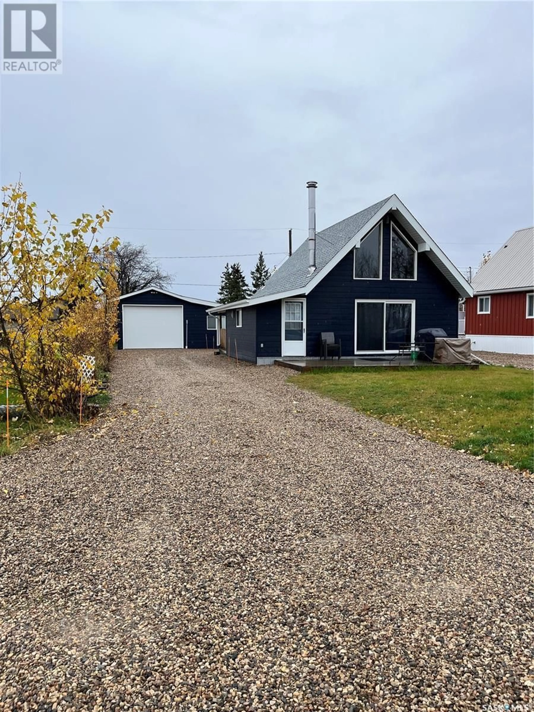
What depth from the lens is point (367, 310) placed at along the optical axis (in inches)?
624

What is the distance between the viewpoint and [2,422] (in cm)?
683

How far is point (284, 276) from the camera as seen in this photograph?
61.8 ft

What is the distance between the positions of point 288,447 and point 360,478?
1.21 m

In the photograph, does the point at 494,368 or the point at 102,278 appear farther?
the point at 494,368

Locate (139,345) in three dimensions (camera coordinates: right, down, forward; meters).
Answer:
(-7.33, -0.58, 26.08)

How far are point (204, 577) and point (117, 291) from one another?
59.1 feet

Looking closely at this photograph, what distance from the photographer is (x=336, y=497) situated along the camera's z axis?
3996 millimetres

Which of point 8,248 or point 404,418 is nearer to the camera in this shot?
point 8,248

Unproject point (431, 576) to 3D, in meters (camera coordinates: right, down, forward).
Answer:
(1.01, 1.35, 2.77)

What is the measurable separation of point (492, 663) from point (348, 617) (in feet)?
2.22

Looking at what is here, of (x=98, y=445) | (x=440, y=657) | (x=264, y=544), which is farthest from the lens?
(x=98, y=445)

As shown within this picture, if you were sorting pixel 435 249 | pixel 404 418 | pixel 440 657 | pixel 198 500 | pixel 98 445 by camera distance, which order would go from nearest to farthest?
pixel 440 657 → pixel 198 500 → pixel 98 445 → pixel 404 418 → pixel 435 249

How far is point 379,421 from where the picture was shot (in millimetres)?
7078

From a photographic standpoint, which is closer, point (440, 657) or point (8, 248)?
point (440, 657)

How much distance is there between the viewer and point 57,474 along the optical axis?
4.60 metres

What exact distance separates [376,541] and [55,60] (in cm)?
1074

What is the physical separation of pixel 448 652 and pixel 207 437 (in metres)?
4.18

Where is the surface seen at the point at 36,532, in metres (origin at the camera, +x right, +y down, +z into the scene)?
(-1.71, 1.30, 3.35)

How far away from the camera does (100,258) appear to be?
15148 millimetres

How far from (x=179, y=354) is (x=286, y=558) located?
19.5 m

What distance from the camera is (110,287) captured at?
17.8m

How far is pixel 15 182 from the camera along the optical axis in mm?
6066
